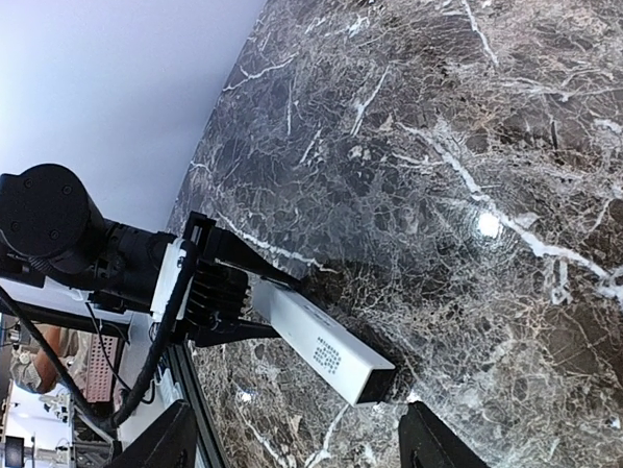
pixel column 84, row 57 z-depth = 0.547 m
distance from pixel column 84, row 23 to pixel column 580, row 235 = 0.801 m
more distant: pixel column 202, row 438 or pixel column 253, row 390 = pixel column 202, row 438
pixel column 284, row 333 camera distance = 0.257 m
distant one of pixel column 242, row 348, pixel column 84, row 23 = pixel column 84, row 23
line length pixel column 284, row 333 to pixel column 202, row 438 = 0.242 m
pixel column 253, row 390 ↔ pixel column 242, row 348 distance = 0.049 m
